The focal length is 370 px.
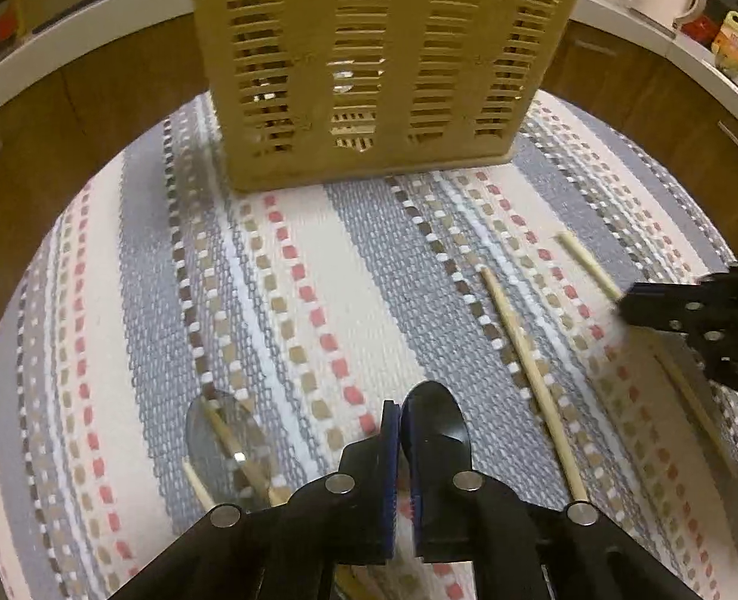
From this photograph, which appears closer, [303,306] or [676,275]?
[303,306]

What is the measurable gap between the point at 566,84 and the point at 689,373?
24.32 inches

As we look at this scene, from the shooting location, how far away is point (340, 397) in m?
0.144

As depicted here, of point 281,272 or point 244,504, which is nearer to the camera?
point 244,504

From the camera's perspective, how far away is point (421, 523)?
2.75 inches

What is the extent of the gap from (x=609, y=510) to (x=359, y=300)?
15.3 cm

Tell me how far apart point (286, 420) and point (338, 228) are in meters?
0.098

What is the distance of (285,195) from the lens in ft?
0.646

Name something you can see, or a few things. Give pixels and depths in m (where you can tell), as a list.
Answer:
- mat (298,295): 0.166 m
- glass spoon (226,438)

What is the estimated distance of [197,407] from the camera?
5.46 inches

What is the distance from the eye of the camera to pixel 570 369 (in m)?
0.153

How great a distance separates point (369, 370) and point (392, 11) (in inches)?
6.11

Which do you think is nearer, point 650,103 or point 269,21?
point 269,21

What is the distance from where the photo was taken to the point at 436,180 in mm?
208

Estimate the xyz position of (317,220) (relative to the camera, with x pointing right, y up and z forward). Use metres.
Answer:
(-0.027, 0.042, 0.188)

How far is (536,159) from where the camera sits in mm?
228

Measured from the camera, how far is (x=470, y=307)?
0.167m

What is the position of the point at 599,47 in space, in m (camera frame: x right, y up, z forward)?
(0.400, 0.474, 0.452)
